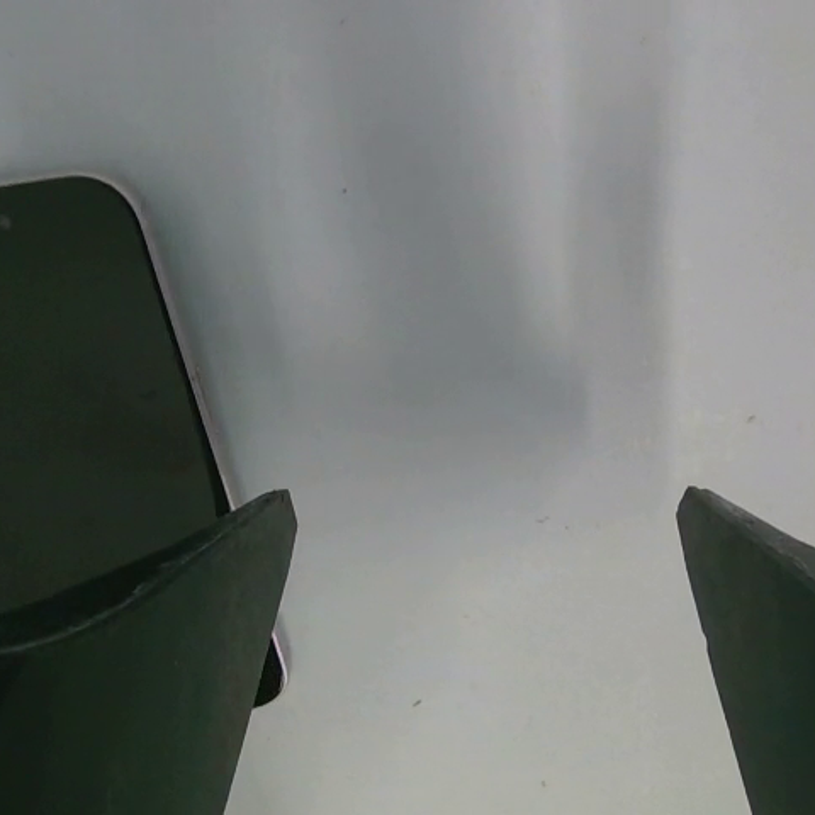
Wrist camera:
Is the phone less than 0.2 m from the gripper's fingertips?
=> yes
